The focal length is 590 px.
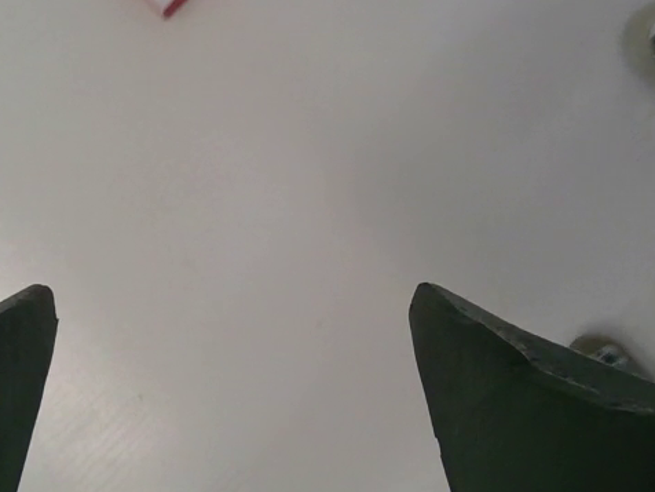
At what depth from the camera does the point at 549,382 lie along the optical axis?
92mm

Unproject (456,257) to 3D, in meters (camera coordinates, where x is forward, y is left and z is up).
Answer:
(0.297, -0.060, -0.005)

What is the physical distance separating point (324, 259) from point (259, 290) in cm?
3.5

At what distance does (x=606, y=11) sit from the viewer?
0.986 feet

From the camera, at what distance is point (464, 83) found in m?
0.30

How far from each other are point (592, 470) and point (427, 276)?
8.51 inches

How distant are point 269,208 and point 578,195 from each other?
14.8cm

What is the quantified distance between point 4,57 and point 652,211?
330 mm

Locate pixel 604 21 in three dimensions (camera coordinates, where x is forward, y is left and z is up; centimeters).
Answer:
(30.1, -13.1, 10.8)

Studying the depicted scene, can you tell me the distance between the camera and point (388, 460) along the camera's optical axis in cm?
29.6

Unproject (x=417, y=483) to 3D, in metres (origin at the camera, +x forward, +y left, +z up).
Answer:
(0.296, -0.042, -0.114)

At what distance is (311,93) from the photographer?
11.54 inches

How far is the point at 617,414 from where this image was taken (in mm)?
79

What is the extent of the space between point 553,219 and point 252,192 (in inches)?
5.70

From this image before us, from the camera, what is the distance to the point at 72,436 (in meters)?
0.29

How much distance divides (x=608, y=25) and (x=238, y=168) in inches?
7.48

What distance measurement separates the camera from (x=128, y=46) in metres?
0.29

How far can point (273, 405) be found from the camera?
0.960 feet
